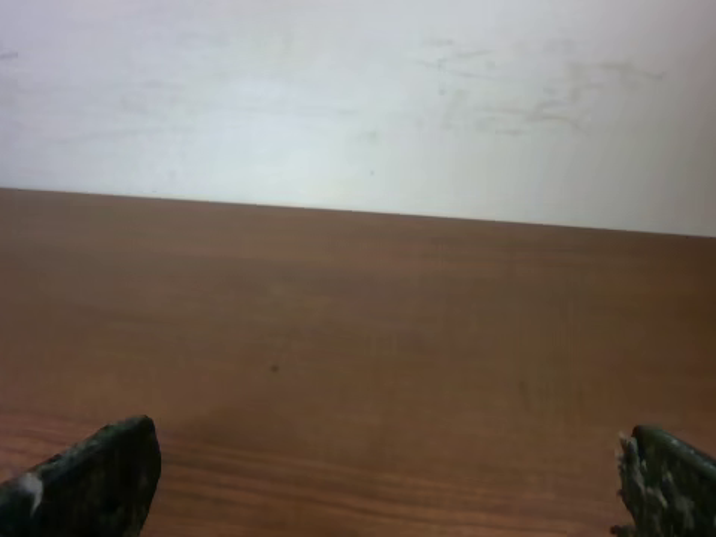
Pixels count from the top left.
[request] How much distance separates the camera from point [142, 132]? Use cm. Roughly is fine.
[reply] Depth: 63 centimetres.
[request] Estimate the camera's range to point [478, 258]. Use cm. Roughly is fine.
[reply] Depth: 52 centimetres.
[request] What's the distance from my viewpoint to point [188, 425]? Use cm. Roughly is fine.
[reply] I'd say 33 centimetres.
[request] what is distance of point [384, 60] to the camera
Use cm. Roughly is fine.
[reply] Depth: 54 centimetres.
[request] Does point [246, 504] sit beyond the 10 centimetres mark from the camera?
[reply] Yes
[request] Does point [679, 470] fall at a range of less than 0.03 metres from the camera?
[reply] No
